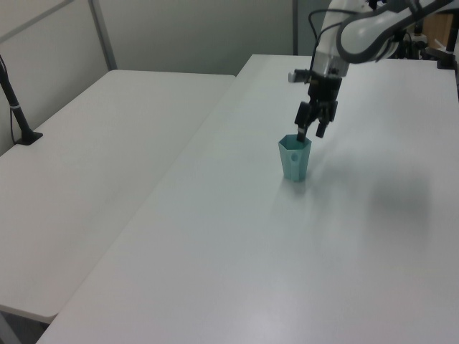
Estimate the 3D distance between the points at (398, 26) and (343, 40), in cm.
10.8
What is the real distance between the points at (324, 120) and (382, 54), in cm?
25.1
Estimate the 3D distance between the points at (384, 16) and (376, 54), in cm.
8.0
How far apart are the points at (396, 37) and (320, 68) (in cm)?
18.1
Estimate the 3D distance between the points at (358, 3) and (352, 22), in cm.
11.7
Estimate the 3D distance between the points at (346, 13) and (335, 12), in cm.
2.6
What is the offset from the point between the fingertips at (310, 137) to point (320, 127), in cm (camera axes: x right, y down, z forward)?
3.0, -2.9, 2.4
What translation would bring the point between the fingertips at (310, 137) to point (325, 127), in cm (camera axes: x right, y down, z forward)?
4.1, -2.8, 1.4
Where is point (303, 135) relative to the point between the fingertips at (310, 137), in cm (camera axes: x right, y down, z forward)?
-2.6, -0.2, -4.4
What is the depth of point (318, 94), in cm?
107.3
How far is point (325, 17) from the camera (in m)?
1.027
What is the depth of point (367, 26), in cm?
89.0
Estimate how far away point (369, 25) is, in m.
0.888
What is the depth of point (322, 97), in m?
1.073
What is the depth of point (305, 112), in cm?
106.7
